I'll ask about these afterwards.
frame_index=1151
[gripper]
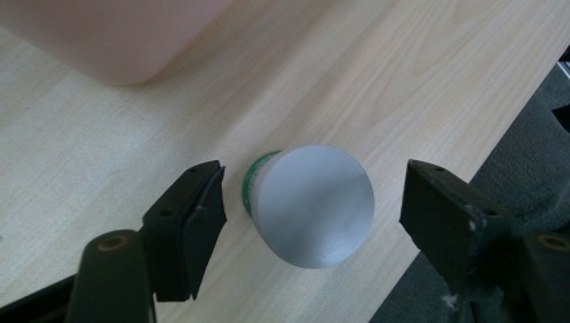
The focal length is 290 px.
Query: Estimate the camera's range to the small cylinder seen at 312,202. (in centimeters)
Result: Roughly 9.5 centimetres.
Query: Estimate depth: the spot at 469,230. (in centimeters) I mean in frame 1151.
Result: Roughly 6.9 centimetres.
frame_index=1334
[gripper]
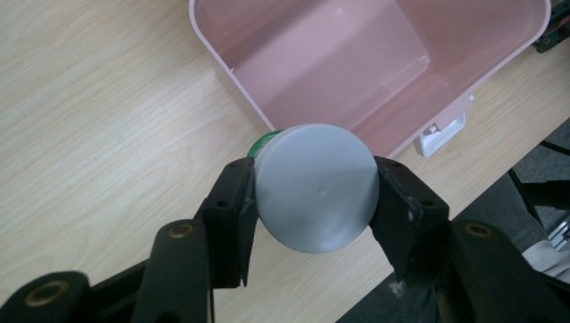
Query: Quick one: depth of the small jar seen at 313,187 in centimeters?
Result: Roughly 8.6 centimetres.
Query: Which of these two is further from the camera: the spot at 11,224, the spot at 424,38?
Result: The spot at 424,38.
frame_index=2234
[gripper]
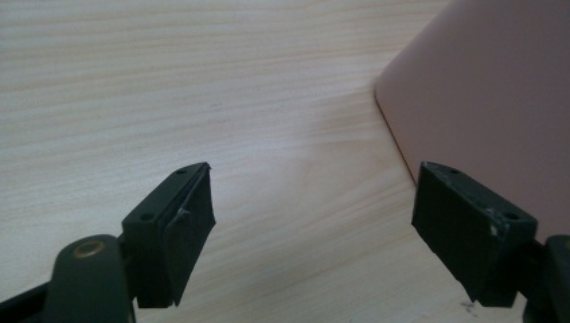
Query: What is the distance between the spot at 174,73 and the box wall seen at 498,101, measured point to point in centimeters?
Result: Roughly 16.7 centimetres.
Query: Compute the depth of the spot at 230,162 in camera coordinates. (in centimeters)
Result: Roughly 16.7 centimetres.
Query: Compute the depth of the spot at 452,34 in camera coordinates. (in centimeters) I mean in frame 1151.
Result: Roughly 17.2 centimetres.
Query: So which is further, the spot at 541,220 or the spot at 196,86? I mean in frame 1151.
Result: The spot at 541,220.
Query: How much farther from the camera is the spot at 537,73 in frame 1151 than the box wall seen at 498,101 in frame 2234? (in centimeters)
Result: 5.6 centimetres.
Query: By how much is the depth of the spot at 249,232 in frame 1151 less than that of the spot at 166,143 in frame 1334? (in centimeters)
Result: 14.6 centimetres.
